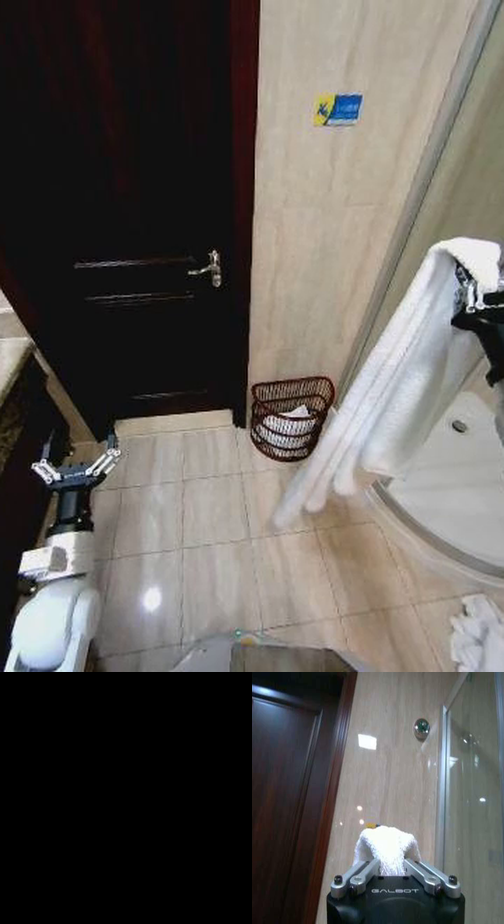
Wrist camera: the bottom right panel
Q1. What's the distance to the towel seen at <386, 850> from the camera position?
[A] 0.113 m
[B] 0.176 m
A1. B

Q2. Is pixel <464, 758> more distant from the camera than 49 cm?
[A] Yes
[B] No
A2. A

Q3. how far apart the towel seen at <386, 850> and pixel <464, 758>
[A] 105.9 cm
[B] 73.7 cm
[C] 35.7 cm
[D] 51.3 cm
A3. B

